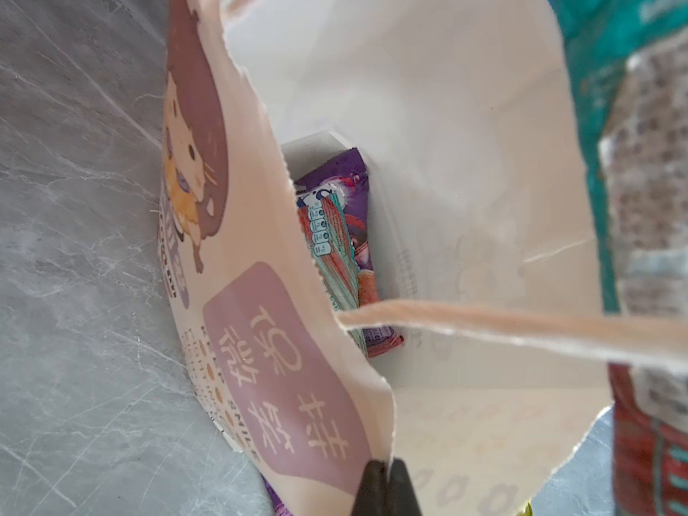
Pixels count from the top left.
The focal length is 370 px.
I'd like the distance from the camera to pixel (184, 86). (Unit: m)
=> approx. 0.112m
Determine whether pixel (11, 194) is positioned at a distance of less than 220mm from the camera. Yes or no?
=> no
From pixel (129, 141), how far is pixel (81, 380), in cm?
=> approx. 18.1cm
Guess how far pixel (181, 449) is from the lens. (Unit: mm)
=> approx. 301mm
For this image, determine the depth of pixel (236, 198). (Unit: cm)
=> approx. 10.5cm
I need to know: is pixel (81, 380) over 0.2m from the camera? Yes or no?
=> yes
